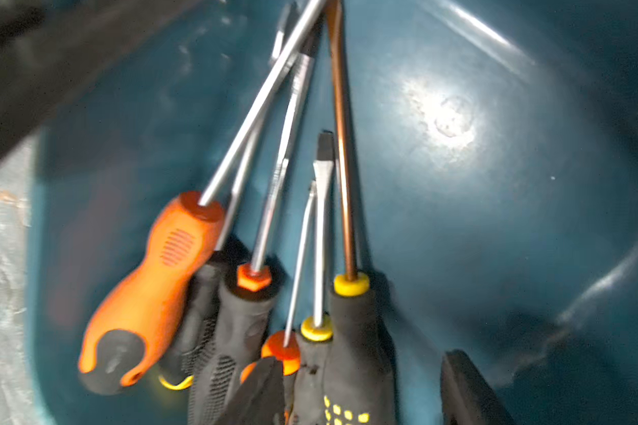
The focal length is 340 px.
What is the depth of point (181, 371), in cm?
16.0
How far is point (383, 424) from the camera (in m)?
0.13
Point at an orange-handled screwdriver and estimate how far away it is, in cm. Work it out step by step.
Pixel: (133, 322)
Opposite edges: (91, 390), (215, 202)
Span in pixels = sqrt((215 - 91)^2 + (390 - 202)^2) = 225 px
Real span ≈ 9.5 cm
Depth = focal length * real span / span in pixels = 340 * 9.5 / 225 = 14.4 cm
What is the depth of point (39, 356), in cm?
12.8
